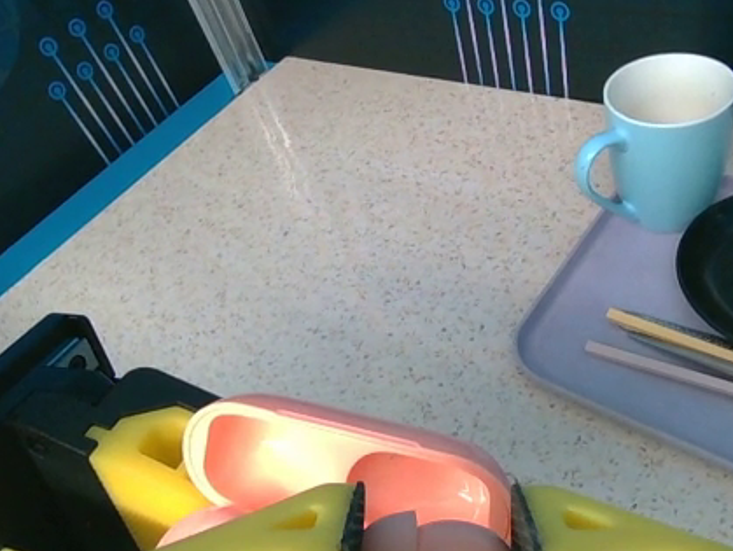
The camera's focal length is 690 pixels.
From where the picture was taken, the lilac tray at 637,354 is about 0.413 metres away.
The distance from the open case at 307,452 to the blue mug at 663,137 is 0.359 metres.
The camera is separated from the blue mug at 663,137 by 0.403 metres.
